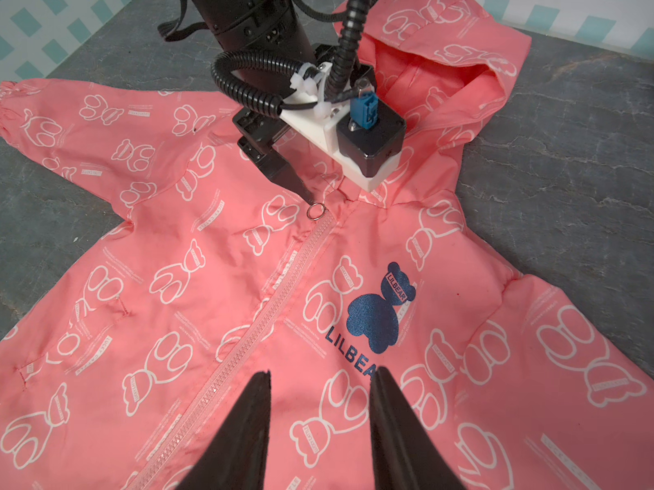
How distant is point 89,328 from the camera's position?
263 millimetres

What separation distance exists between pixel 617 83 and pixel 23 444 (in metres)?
0.688

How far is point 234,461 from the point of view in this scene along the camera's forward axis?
0.198ft

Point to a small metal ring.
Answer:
[315,211]

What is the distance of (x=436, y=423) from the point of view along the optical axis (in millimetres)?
206

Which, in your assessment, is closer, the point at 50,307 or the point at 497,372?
the point at 497,372

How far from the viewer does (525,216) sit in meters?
0.274

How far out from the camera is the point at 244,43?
17.9 cm

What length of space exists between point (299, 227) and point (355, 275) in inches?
2.82

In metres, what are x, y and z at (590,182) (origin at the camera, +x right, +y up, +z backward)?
(0.259, 0.057, -0.280)

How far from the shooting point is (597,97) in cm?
31.6

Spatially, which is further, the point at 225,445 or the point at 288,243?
the point at 288,243

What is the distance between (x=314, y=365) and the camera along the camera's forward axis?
0.755ft

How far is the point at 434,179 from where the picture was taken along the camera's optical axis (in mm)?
268

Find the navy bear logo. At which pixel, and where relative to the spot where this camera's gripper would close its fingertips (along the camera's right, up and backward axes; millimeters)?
(375, 313), offset (45, -6, -145)

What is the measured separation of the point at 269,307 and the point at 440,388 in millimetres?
152

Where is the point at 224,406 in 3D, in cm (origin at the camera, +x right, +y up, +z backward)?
(-8.6, -12.5, -22.7)

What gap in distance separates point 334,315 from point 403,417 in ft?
0.566

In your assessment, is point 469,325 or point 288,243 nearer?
point 469,325
